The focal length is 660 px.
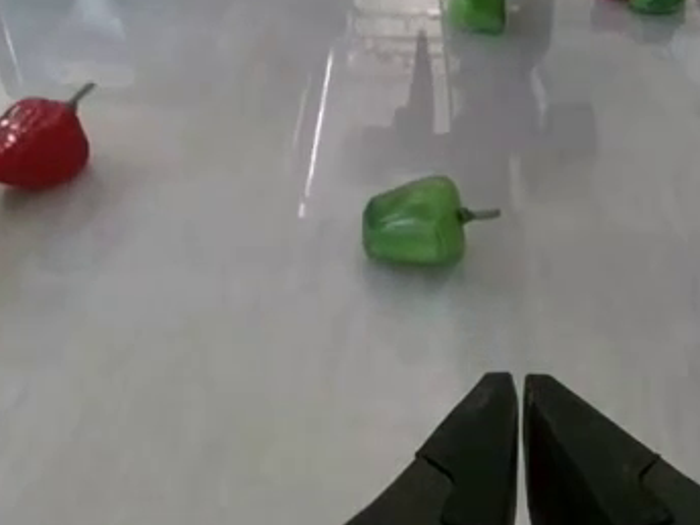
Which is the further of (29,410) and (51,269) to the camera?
(51,269)

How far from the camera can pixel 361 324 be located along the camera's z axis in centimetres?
21.2

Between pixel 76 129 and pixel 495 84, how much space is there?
0.185 m

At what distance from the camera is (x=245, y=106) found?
310mm

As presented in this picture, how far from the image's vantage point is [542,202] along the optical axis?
25.4cm

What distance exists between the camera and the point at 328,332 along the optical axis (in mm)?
210

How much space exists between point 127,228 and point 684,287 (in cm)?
19.9

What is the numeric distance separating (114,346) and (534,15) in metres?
0.300

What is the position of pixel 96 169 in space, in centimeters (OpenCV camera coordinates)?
(-9.6, -3.6, 27.8)

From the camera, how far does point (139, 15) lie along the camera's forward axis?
1.244 feet

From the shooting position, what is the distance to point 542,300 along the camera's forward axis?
216 millimetres

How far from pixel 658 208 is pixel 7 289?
0.234m

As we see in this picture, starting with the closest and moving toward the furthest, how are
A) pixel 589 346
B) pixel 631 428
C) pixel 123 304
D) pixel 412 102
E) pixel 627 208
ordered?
pixel 631 428 < pixel 589 346 < pixel 123 304 < pixel 627 208 < pixel 412 102

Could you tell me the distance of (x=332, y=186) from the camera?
26.5cm

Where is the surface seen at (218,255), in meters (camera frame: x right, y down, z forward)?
(-0.044, -0.002, 0.238)

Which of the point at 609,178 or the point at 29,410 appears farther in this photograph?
the point at 609,178

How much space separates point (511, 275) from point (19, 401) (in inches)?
6.02

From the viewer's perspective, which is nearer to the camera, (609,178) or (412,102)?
(609,178)

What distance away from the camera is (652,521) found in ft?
0.181

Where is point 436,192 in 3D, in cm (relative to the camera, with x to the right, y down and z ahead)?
(2.9, -2.3, 21.7)

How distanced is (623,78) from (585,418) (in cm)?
29.3

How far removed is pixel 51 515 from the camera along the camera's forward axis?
6.76 inches

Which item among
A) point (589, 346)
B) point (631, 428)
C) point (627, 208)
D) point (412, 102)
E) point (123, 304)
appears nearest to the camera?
point (631, 428)
